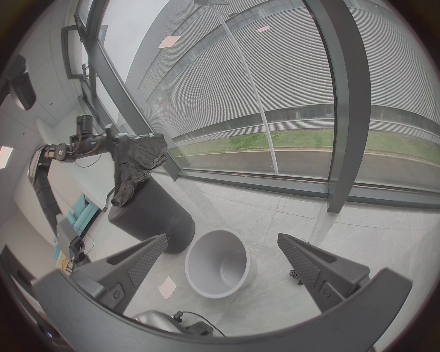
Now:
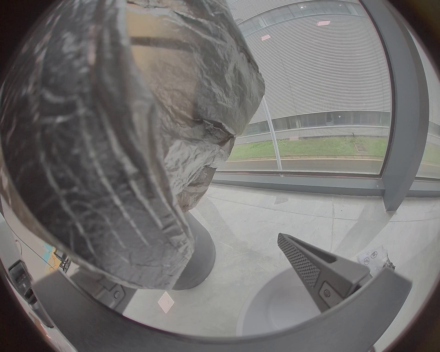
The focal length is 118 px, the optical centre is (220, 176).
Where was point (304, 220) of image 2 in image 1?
[252, 210]
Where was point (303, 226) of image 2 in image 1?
[250, 214]
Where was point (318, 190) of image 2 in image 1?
[267, 189]
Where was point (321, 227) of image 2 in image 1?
[262, 216]
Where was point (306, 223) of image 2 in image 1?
[252, 213]
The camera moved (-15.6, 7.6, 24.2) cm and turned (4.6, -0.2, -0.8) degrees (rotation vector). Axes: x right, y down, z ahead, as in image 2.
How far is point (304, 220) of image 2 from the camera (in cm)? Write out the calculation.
Same point in image 1: (252, 210)
Lens distortion: too large to triangulate
Depth by eye ≈ 40.1 cm
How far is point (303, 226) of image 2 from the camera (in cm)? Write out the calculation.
Same point in image 1: (250, 214)
Lens distortion: too large to triangulate
Depth by eye ≈ 38.4 cm
